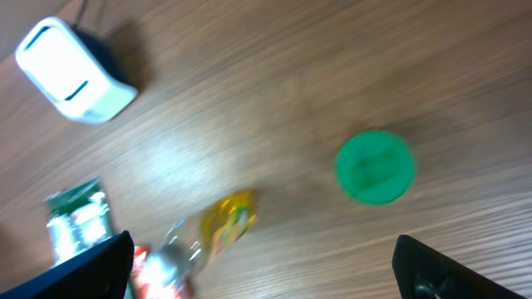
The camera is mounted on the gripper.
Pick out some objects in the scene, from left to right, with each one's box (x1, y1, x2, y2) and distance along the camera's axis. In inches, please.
1. white electronic device: [15, 17, 138, 124], 13.9 in
2. green snack packet: [45, 178, 116, 266], 18.1 in
3. green round lid: [336, 130, 416, 204], 10.8 in

